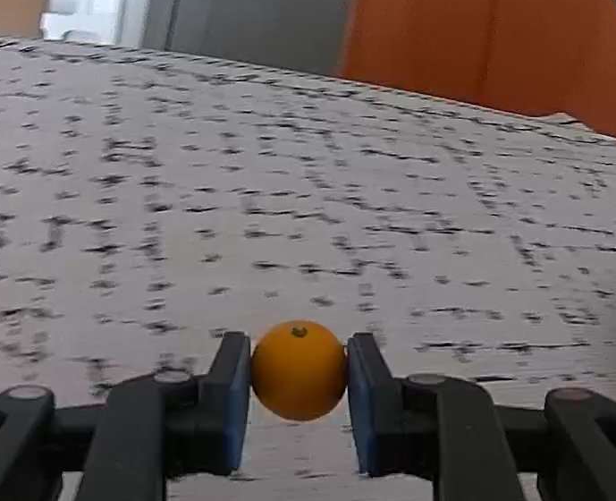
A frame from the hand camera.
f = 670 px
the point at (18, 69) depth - 0.377m
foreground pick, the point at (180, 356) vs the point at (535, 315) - the point at (180, 356)
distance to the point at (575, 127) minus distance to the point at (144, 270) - 0.333m
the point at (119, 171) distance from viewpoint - 0.315m
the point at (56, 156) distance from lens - 0.311m
